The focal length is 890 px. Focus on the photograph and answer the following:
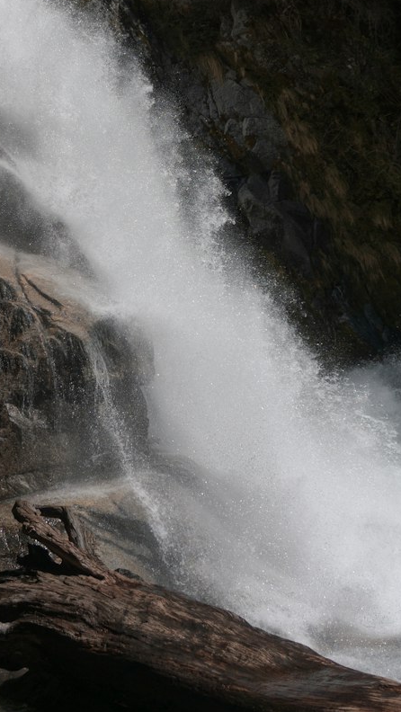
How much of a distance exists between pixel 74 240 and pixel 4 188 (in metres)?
0.97

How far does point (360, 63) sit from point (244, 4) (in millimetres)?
1786

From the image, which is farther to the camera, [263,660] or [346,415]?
[346,415]

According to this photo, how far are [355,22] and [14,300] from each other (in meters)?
5.55

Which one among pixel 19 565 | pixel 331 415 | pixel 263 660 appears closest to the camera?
pixel 263 660

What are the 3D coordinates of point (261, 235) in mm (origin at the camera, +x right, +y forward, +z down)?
(797, 11594, -1588)

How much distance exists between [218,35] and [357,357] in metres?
4.58

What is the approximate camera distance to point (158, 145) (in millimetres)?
11370

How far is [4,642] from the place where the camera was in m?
5.36

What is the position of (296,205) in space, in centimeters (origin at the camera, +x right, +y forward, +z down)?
(126, 1154, -197)

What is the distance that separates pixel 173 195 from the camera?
1125 centimetres

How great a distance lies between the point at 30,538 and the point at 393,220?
655 cm

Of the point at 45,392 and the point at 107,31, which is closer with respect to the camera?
the point at 45,392

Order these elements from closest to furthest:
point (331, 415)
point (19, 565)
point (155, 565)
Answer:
1. point (19, 565)
2. point (155, 565)
3. point (331, 415)

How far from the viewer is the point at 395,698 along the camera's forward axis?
173 inches

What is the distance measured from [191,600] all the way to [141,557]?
5.43ft

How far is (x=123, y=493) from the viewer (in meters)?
7.67

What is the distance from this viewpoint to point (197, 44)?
1154 centimetres

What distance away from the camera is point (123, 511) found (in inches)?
289

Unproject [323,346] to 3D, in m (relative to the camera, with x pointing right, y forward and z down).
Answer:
(1.56, 11.55, -0.15)

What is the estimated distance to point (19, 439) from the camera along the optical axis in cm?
763

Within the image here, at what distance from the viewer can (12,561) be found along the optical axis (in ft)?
20.7

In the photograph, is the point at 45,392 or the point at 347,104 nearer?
the point at 45,392
